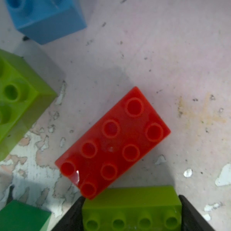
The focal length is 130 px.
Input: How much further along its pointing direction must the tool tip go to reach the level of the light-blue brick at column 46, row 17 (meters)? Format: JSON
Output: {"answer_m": 0.014}
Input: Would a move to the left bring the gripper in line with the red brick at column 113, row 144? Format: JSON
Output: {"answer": true}
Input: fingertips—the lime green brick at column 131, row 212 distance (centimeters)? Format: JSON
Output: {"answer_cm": 1.8}
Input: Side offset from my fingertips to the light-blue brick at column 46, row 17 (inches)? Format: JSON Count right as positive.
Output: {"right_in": -1.6}
